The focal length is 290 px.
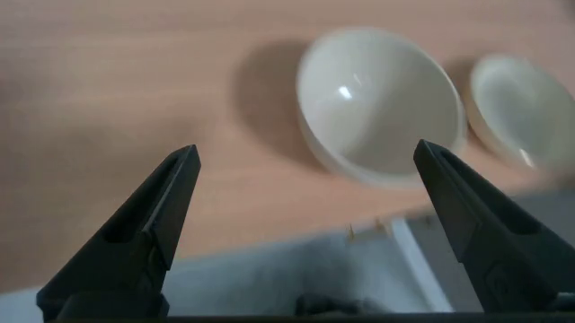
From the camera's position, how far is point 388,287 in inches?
37.24

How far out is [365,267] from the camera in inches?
37.42

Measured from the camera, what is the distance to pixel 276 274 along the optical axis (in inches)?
35.18

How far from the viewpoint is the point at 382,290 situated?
94.0 centimetres

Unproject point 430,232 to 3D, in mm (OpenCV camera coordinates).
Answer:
(402, 191, 819)

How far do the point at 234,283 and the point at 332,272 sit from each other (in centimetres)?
30.5

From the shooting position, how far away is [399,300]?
3.088 feet

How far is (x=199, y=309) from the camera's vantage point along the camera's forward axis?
823 millimetres

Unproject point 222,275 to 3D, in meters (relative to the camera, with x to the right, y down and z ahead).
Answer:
(-0.192, 0.329, 0.863)

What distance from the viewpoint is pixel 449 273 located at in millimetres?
795

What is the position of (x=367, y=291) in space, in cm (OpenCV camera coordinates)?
(25.6, 40.3, 93.0)

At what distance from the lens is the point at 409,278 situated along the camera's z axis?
0.97 meters

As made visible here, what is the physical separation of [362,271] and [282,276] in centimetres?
26.2

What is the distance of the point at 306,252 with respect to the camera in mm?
931
